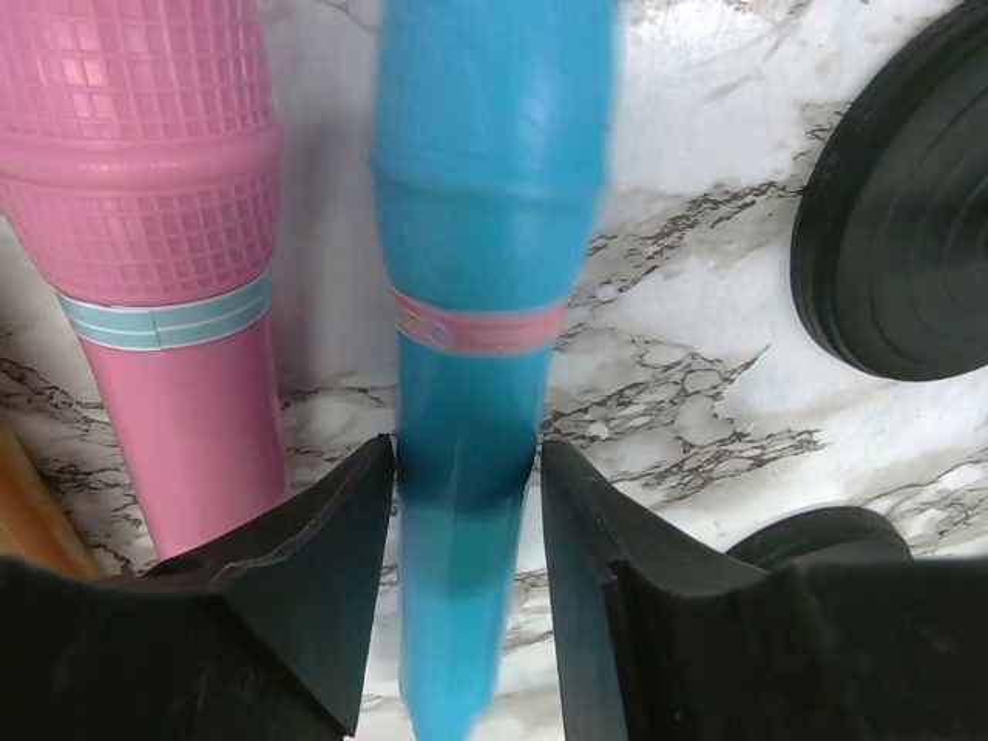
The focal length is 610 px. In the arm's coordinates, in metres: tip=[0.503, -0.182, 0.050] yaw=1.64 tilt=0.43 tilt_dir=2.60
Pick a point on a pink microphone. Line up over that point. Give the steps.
Pink microphone: pixel (142, 131)
Spot straight below the gripper: (472, 454)
Error right in the image: about -0.050 m
Error up in the image: about 0.080 m
Image right, in the arm's axes = (cos(yaw), sin(yaw)) = (cos(1.64), sin(1.64)) = (-0.069, 0.998)
Image up, in the arm's axes = (-sin(yaw), cos(yaw)) = (-0.998, -0.069)
Move = error right * image right + error up * image up = -0.050 * (-0.069, 0.998) + 0.080 * (-0.998, -0.069) = (-0.076, -0.055) m
New position = tip + move = (0.503, -0.182) + (-0.076, -0.055) = (0.427, -0.237) m
Length of the move = sqrt((-0.076)^2 + (-0.055)^2) = 0.094 m
Lined up to begin with (within 0.02 m)? 0.094 >= 0.02, so no
